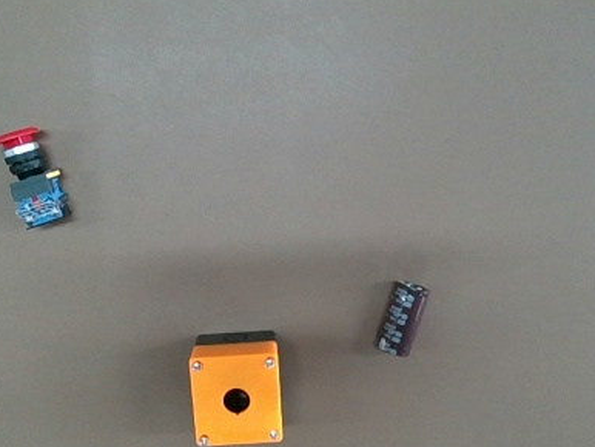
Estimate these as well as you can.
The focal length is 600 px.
What is the distance between the camera and the orange box @ (236, 392) (centimeters)? 49.7
Looking at the orange box @ (236, 392), how wide is it (centimeters)? 7.1
